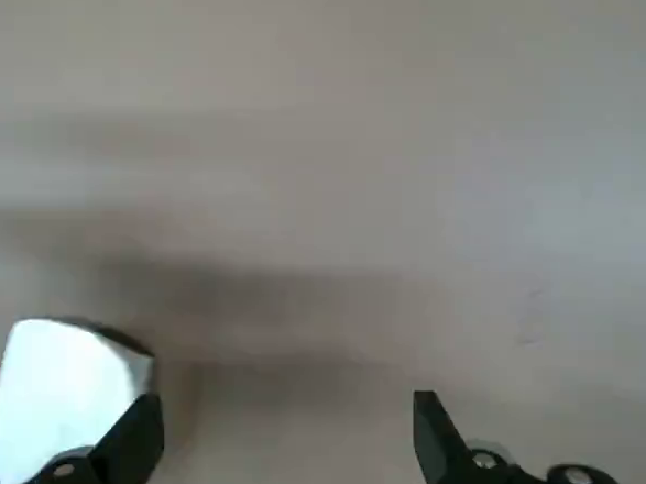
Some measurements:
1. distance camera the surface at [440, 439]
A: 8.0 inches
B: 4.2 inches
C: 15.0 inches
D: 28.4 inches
B: 4.2 inches
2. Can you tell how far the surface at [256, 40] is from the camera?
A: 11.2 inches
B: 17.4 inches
A: 11.2 inches
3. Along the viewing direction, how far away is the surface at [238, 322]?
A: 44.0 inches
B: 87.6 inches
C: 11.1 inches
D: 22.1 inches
C: 11.1 inches
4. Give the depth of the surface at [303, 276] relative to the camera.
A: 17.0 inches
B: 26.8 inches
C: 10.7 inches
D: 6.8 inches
C: 10.7 inches
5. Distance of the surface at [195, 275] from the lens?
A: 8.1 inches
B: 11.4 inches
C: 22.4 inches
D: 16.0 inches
B: 11.4 inches
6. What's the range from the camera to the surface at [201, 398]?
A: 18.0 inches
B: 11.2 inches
B: 11.2 inches
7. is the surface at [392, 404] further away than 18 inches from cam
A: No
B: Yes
A: No
